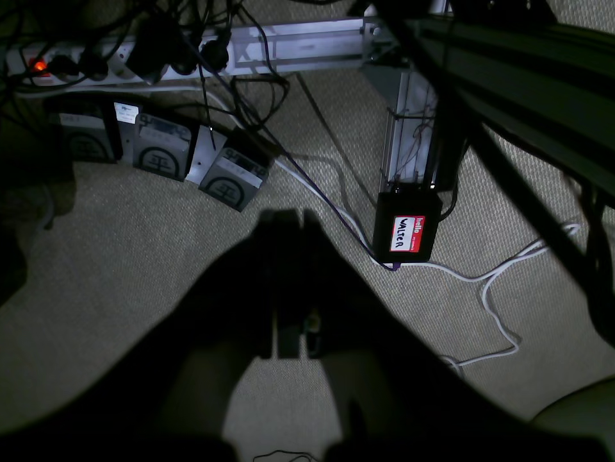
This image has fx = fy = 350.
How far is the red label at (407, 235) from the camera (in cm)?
64.3
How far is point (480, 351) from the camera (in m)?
0.916
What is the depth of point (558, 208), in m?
0.683
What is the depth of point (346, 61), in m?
0.482
